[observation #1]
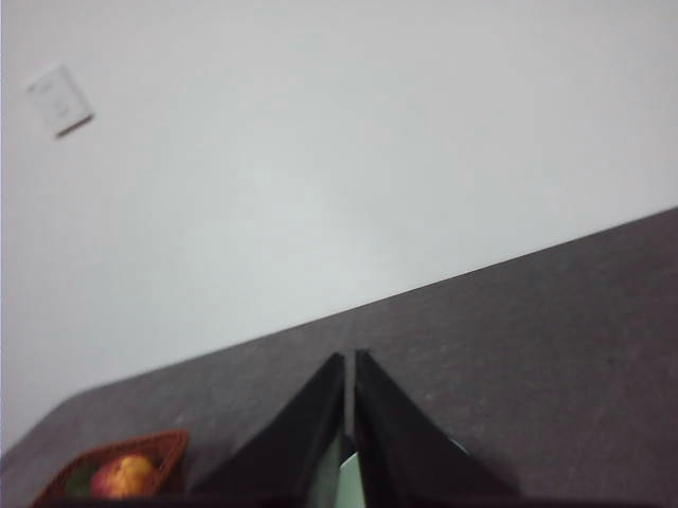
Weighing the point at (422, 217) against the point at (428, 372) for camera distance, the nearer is the point at (428, 372).
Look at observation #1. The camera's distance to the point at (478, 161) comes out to 70.7 centimetres.
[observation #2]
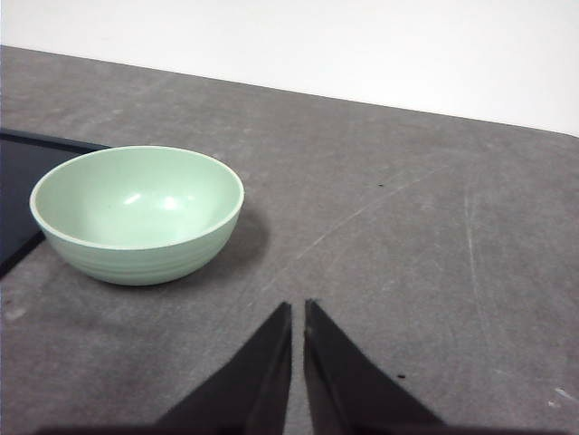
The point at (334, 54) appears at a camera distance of 66.3 centimetres.
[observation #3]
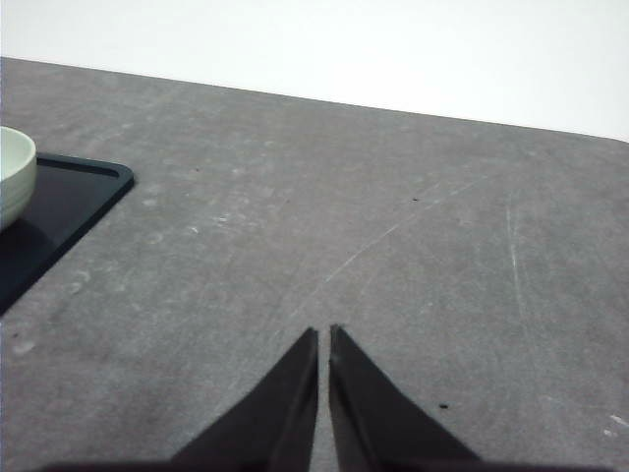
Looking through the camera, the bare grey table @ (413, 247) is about 38.3 centimetres away.
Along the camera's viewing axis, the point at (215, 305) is 29.7 centimetres out.
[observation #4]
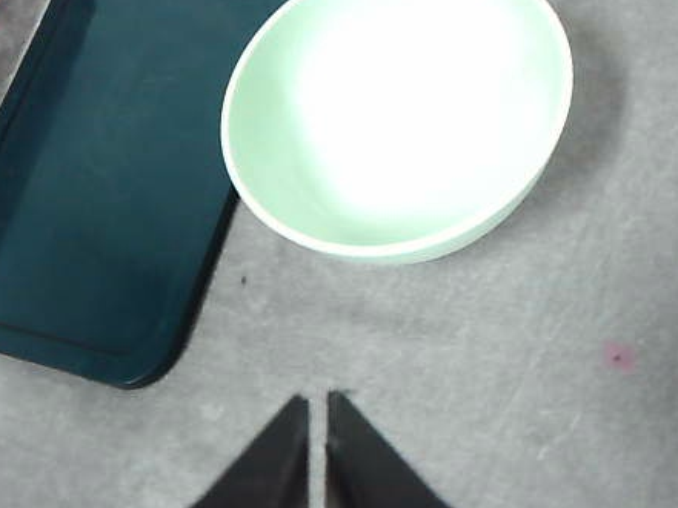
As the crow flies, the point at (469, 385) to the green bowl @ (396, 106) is 13.7 centimetres.
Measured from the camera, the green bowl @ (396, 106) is 33.1 centimetres away.
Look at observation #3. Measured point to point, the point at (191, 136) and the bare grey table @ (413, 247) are 30.1 centimetres apart.
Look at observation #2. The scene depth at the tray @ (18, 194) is 35.1 centimetres.
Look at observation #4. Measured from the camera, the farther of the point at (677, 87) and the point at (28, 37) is the point at (28, 37).
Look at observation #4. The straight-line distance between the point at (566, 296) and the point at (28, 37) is 34.4 centimetres.
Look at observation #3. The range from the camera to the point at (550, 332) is 31.1 centimetres.
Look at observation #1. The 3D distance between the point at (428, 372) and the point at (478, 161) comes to 32.0 centimetres.
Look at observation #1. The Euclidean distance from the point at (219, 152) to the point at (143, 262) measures 26.9 centimetres.
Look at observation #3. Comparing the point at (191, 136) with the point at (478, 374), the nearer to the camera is the point at (478, 374).
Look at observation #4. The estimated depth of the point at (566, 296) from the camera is 27.6 centimetres.
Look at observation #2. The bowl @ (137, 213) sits 34.7 centimetres from the camera.
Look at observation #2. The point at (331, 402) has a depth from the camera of 7.6 centimetres.
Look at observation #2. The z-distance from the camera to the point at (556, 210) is 45.9 centimetres.
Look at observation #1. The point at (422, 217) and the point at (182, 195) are 40.4 centimetres apart.
